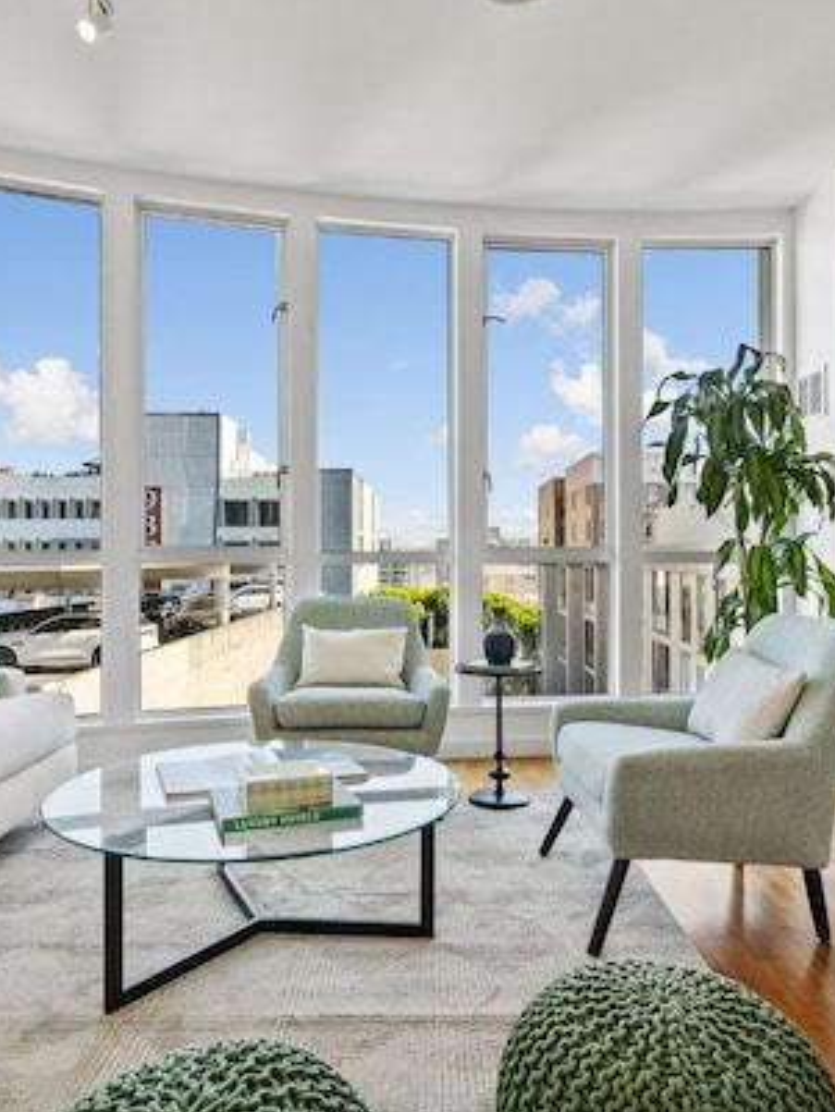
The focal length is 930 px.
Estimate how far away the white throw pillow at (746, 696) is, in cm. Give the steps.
Edge pixels: (701, 686), (790, 719)
Physical span: about 27.1 cm
Span in pixels = sqrt((790 - 701)^2 + (719 - 686)^2) = 95 px
Distance from the camera = focal length * physical span / span in pixels = 930 * 27.1 / 95 = 265.3 cm
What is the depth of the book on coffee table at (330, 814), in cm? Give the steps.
Edge pixels: (212, 813), (360, 800)
Physical span: about 35.2 cm
Span in pixels = sqrt((360 - 212)^2 + (813 - 800)^2) = 149 px
Distance from the camera = focal length * physical span / span in pixels = 930 * 35.2 / 149 = 219.7 cm
